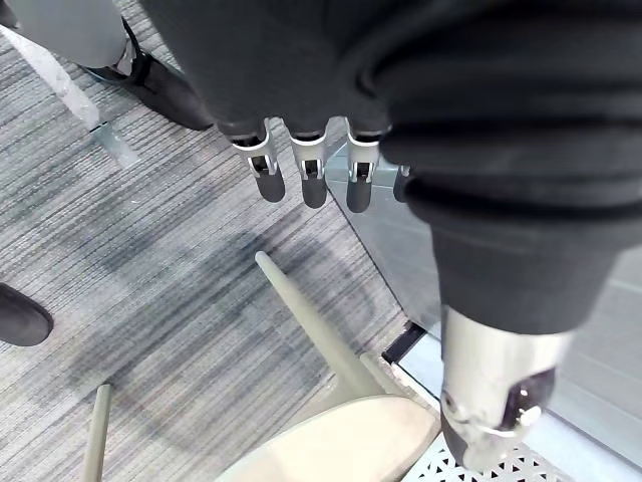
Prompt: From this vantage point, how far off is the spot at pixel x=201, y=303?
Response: 24 inches

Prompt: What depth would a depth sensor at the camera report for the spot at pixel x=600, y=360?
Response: 11 inches

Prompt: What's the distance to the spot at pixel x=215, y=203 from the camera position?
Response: 22 inches

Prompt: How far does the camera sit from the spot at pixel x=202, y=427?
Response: 26 inches

